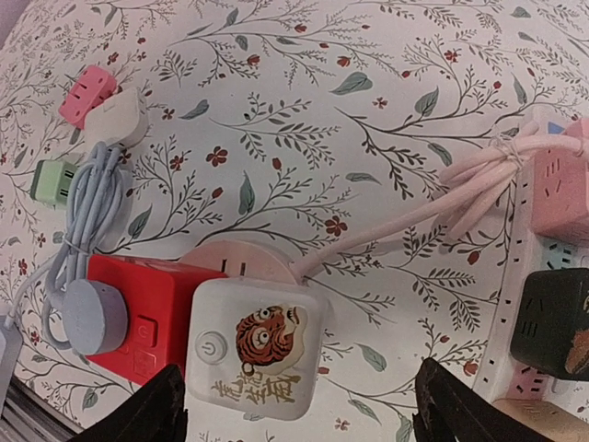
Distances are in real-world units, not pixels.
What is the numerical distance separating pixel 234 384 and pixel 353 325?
10.6 centimetres

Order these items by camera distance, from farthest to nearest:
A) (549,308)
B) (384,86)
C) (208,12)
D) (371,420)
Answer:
(208,12)
(384,86)
(371,420)
(549,308)

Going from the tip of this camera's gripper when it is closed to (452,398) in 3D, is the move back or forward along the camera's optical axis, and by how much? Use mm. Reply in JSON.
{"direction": "back", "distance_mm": 27}

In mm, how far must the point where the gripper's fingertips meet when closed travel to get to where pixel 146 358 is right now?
76

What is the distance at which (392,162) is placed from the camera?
8.51 inches

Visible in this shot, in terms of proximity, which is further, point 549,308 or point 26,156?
point 26,156

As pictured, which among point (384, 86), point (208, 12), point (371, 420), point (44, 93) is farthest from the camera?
point (44, 93)

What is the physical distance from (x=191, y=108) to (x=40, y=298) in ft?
0.802

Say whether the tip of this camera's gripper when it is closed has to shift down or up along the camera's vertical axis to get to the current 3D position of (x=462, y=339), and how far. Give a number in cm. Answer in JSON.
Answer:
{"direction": "down", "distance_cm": 3.1}

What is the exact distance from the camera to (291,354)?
11.6cm

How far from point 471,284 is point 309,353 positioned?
0.141 m

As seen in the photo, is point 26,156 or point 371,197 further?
point 26,156

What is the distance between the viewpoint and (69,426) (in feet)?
0.690

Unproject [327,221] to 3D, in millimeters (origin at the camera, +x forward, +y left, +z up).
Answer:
(215, -22, -1)

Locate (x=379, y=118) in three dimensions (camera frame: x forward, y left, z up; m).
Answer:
(0.223, -0.063, 0.076)

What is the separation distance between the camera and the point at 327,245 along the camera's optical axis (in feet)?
0.695

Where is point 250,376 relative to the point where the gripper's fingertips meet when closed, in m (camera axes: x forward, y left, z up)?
(0.023, 0.020, -0.011)

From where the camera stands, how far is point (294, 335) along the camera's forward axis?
0.117m

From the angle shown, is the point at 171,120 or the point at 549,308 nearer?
the point at 549,308

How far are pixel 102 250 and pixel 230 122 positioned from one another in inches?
5.98

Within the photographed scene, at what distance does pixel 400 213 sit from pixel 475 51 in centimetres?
17.3

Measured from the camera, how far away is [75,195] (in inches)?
8.54

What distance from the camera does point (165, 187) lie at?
236mm

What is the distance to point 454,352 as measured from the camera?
18.7 cm

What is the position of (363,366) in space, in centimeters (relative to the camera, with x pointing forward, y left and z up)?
(19.4, -4.6, -9.9)

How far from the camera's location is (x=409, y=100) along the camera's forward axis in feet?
0.731

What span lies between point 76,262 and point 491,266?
31.0cm
